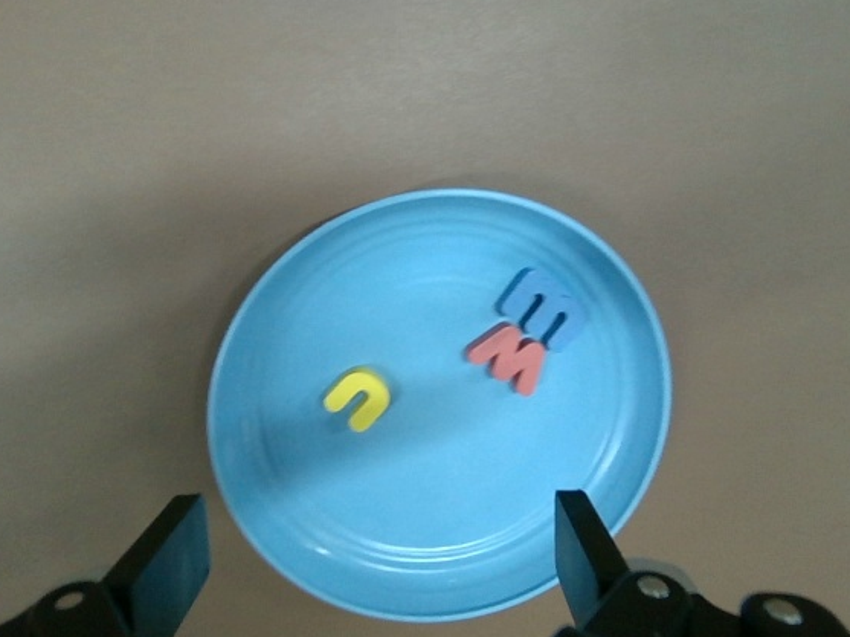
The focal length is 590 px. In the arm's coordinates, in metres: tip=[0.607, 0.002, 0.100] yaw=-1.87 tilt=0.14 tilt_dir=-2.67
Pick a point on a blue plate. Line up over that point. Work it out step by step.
Blue plate: pixel (415, 518)
Going straight down, the gripper lands at: (372, 377)
Gap right in the image ≈ 0.019 m
Gap up in the image ≈ -0.074 m
Image right, in the arm's axes = (cos(yaw), sin(yaw)) = (cos(-1.87), sin(-1.87)) = (-0.295, -0.956)
Image up, in the arm's axes = (-sin(yaw), cos(yaw)) = (0.956, -0.295)
Move = gap right × image right + gap up × image up = 0.019 × (-0.295, -0.956) + (-0.074) × (0.956, -0.295) = (-0.076, 0.004) m
New position = tip + move = (0.607, 0.002) + (-0.076, 0.004) = (0.531, 0.006) m
Distance to move = √((-0.076)² + 0.004²) = 0.076 m
Lined up before the move (within 0.02 m)? 0.076 ≥ 0.02, so no
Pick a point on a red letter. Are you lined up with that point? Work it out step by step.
Red letter: pixel (518, 359)
Going straight down, the gripper lands at: (372, 377)
Gap right in the image ≈ 0.065 m
Gap up in the image ≈ 0.004 m
Image right, in the arm's axes = (cos(yaw), sin(yaw)) = (cos(-1.87), sin(-1.87)) = (-0.295, -0.956)
Image up, in the arm's axes = (-sin(yaw), cos(yaw)) = (0.956, -0.295)
Move = gap right × image right + gap up × image up = 0.065 × (-0.295, -0.956) + 0.004 × (0.956, -0.295) = (-0.015, -0.063) m
New position = tip + move = (0.607, 0.002) + (-0.015, -0.063) = (0.592, -0.061) m
Distance to move = √((-0.015)² + (-0.063)²) = 0.065 m
Lined up (within 0.02 m)? 0.065 ≥ 0.02, so no
